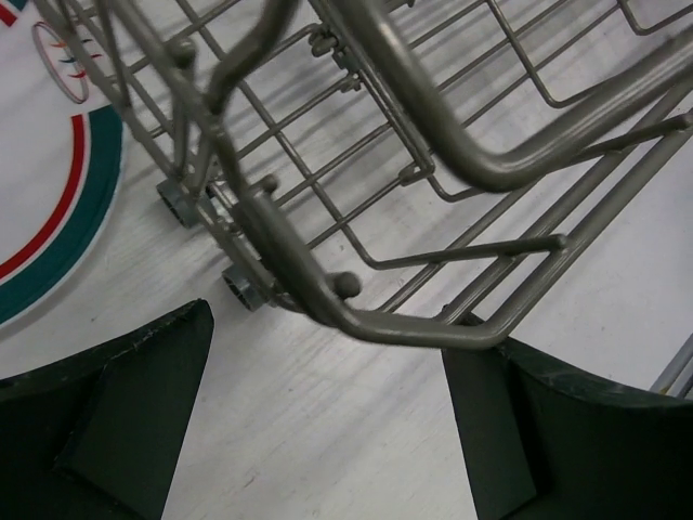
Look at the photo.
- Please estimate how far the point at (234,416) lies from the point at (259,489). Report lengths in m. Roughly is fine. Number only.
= 0.04
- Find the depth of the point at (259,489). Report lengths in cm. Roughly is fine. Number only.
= 23
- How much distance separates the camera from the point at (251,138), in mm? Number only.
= 241
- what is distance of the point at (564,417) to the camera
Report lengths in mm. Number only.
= 66
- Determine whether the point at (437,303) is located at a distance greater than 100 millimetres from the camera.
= yes
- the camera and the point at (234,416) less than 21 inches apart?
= yes
